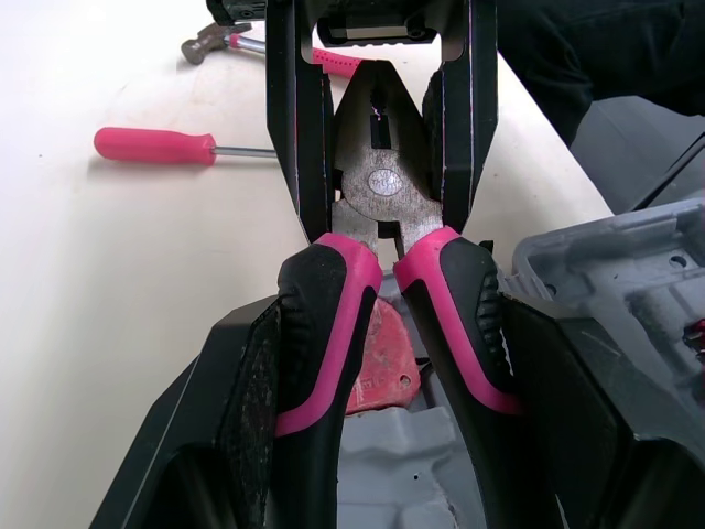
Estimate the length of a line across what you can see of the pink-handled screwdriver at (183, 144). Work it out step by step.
True size: about 2.2 cm
Edges: (183, 165), (184, 134)
Size in the image = sqrt((184 - 183)^2 + (165 - 134)^2) = 31 px
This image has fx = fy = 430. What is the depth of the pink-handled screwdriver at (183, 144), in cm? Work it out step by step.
Depth = focal length * true size / size in the image = 430 * 2.2 / 31 = 30.5 cm
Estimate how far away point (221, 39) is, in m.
0.385
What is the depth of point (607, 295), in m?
0.199
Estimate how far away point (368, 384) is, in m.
0.185
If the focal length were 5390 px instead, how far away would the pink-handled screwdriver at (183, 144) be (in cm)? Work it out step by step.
Depth = focal length * true size / size in the image = 5390 * 2.2 / 31 = 382.5 cm
